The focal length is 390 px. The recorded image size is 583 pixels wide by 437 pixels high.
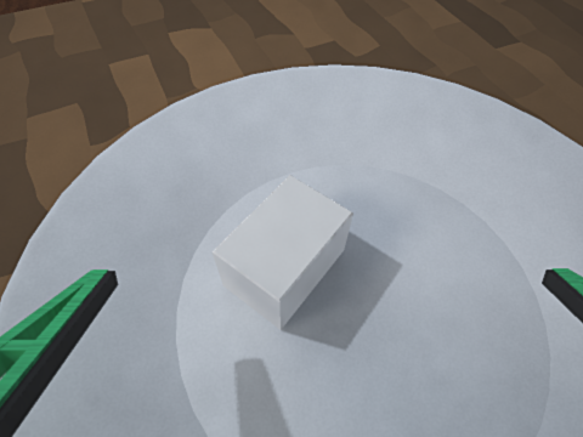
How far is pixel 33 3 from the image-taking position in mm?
452

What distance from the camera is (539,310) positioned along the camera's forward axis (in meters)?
0.127

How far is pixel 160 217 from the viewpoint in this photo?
13.8 centimetres

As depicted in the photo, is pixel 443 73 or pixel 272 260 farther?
pixel 443 73

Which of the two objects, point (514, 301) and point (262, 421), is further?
point (514, 301)

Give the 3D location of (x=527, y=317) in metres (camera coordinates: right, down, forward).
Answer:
(0.078, 0.032, 0.125)

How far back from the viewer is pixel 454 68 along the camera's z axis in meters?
0.205

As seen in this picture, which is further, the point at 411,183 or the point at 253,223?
the point at 411,183

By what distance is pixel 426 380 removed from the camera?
114 mm

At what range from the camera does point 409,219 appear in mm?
146

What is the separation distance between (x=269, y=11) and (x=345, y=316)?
19.3cm

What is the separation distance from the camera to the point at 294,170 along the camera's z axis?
15.8 cm

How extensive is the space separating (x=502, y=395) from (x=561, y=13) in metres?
0.243

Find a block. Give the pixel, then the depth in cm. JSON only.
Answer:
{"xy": [283, 249], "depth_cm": 11.0}

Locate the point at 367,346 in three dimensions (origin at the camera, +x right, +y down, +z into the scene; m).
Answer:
(0.024, 0.040, 0.120)

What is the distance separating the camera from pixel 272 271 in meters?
0.106

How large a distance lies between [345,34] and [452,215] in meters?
0.131

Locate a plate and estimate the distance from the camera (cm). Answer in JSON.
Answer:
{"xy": [396, 294], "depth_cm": 12.9}

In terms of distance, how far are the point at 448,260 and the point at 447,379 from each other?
41 millimetres
